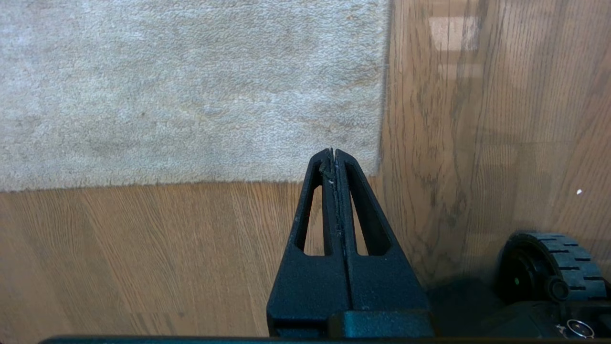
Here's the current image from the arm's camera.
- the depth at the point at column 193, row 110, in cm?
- 44.1 centimeters
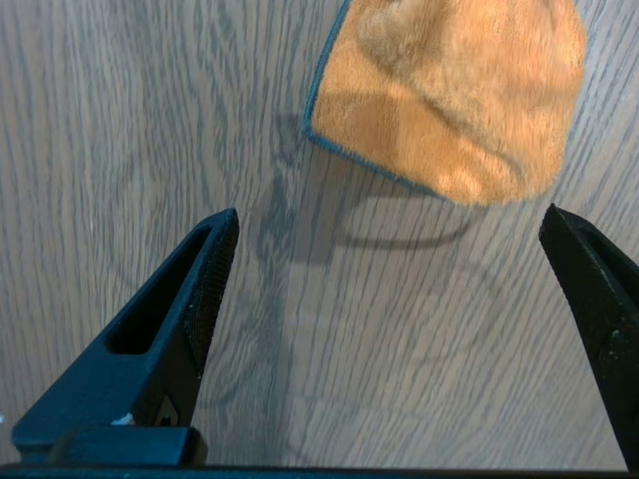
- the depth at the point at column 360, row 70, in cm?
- 21.4 centimeters
